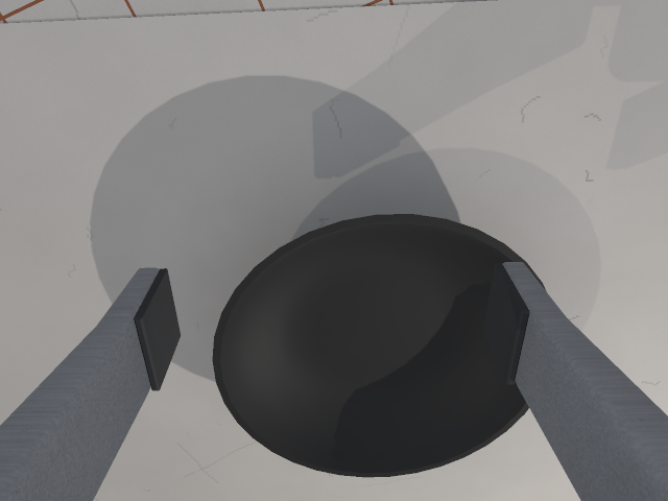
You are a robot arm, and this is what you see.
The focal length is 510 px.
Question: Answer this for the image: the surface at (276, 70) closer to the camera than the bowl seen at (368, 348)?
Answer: Yes

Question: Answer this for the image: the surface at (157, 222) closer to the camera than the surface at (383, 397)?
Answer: Yes

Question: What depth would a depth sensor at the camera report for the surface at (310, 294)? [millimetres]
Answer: Close to 214 mm.

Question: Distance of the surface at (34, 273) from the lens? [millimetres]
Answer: Estimated at 209 mm.

